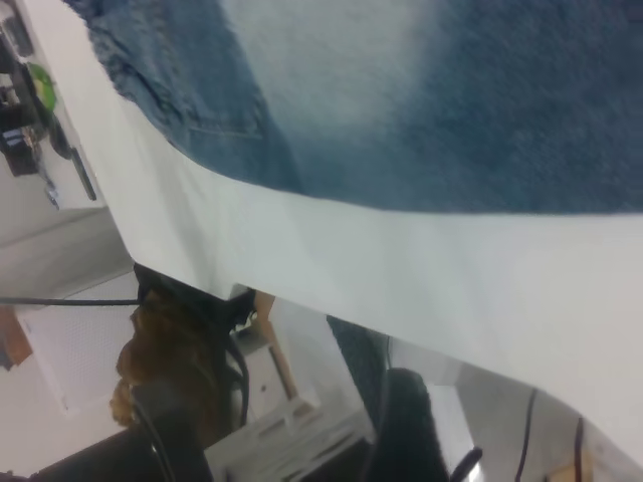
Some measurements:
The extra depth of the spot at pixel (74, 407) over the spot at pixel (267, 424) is 1.29 m.
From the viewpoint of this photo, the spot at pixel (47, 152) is 2.02 m away.
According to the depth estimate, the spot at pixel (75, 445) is 2.89 m from the camera.
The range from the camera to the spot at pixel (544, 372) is 0.22 m.
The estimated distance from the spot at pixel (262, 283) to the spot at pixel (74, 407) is 2.69 m.
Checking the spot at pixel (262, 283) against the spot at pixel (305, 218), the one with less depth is the spot at pixel (305, 218).
